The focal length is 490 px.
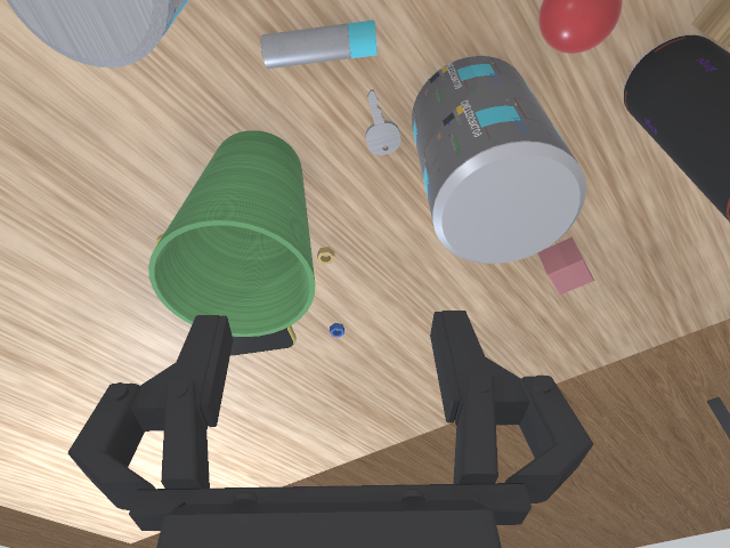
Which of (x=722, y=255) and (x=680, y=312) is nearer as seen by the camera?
(x=722, y=255)

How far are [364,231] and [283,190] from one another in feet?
0.394

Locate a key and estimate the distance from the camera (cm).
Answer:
(381, 130), 32.7 cm

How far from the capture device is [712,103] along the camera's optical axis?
250 millimetres

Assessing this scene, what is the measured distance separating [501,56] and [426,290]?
205 millimetres

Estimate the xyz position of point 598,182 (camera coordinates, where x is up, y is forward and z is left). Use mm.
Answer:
(67, 368, -169)

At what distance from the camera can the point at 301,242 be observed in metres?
0.261

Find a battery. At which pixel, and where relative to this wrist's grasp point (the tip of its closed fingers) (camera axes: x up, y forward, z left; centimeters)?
[319, 45], offset (14.3, 12.7, 1.5)

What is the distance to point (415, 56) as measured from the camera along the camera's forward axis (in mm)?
298

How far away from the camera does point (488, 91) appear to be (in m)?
0.260

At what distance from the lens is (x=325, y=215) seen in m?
0.378

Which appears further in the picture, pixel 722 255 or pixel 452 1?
pixel 722 255

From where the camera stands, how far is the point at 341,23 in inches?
11.13

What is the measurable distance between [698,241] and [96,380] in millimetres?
593

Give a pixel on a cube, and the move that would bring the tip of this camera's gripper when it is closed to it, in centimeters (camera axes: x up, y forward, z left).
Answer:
(566, 266), offset (2.1, 24.2, -16.5)

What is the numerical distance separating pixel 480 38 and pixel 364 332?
0.280 m

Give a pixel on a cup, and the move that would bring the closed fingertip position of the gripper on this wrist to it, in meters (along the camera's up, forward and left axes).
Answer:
[235,256], offset (0.028, 0.184, 0.078)

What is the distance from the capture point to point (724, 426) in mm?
2266

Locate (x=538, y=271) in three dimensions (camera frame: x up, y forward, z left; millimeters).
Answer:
(3, 430, -148)

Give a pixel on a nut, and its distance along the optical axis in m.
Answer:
(323, 258), 0.405 m

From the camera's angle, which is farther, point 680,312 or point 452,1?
point 680,312

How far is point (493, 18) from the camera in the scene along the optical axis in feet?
0.937

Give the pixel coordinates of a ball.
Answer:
(577, 23)
